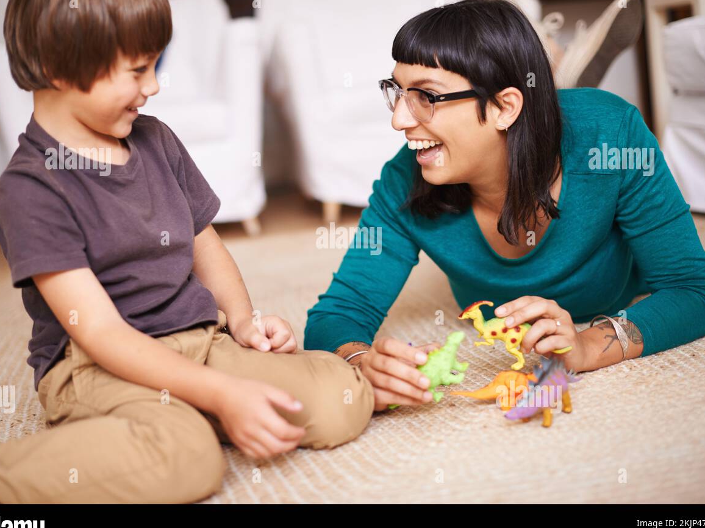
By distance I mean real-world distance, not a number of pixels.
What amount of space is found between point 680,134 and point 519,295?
1.19 metres

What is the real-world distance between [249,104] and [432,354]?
169 cm

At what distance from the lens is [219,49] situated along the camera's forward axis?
107 inches

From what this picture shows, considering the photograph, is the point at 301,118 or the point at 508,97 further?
the point at 301,118

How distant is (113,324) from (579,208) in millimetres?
704

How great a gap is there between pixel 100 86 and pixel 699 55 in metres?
1.68

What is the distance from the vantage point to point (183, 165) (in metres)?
1.08

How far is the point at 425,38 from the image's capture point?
3.61 feet

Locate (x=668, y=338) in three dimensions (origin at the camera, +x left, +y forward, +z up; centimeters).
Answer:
(-47, 116, -11)

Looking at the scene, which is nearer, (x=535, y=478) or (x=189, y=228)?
(x=535, y=478)

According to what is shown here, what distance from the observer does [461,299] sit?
144cm

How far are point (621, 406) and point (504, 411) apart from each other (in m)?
0.15

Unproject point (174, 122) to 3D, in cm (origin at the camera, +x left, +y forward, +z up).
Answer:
(55, 241, 44)

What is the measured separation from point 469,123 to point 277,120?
259 cm

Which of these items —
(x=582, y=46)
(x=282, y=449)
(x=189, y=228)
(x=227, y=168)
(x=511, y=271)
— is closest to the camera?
(x=282, y=449)

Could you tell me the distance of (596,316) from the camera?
4.14 ft

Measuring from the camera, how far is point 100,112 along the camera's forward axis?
91 centimetres

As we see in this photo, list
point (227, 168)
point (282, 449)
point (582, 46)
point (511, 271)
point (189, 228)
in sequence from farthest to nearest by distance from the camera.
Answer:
point (227, 168), point (582, 46), point (511, 271), point (189, 228), point (282, 449)

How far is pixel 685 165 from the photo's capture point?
2.17m

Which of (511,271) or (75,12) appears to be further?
(511,271)

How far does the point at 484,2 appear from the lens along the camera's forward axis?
1132 millimetres

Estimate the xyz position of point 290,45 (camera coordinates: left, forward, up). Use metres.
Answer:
(0.20, 2.54, 0.71)

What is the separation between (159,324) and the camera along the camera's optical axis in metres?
0.98
